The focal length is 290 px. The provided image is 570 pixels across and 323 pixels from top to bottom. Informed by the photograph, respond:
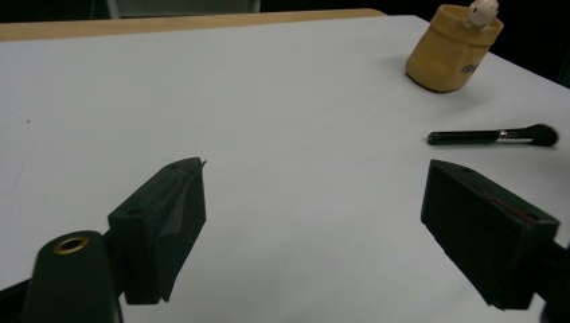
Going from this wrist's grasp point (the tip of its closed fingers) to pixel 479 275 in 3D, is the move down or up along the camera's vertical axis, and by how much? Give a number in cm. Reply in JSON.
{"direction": "down", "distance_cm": 2.2}

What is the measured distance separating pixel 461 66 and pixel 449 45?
2.9cm

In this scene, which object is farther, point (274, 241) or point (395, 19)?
point (395, 19)

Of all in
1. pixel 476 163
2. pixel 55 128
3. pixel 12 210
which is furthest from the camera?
pixel 476 163

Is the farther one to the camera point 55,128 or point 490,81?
point 490,81

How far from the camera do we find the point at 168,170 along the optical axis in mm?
86

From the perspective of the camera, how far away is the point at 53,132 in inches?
8.06

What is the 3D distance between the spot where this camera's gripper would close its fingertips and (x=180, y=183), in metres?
0.051

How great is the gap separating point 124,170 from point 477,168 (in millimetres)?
286

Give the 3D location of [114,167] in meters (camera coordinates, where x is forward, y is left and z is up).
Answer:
(0.192, 0.113, -0.004)

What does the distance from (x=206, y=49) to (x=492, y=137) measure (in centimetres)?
31.6

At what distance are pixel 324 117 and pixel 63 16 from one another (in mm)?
1646

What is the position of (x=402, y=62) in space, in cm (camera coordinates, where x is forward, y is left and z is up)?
(40.2, -16.2, 13.7)

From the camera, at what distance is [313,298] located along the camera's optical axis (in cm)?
15.4

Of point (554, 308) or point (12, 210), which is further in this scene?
point (12, 210)

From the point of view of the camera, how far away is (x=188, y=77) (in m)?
0.286

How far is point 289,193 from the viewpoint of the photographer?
0.202m

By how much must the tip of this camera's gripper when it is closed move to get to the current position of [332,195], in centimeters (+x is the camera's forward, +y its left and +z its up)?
(9.4, -2.4, -1.7)

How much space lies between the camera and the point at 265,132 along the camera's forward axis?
24.5 centimetres

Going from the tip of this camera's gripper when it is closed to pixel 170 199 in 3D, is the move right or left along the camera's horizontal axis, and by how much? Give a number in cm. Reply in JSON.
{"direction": "left", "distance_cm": 3.8}

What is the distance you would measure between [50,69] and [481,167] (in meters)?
0.396

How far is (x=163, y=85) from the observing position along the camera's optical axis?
0.883 feet

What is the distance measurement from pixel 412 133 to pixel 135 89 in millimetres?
259

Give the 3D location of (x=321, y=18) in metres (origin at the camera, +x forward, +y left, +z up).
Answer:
(0.531, -0.067, 0.262)

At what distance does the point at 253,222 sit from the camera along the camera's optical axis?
0.180 m

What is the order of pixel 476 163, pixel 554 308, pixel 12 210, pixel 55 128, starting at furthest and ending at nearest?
1. pixel 476 163
2. pixel 55 128
3. pixel 12 210
4. pixel 554 308

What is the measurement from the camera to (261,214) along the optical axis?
18.6 cm
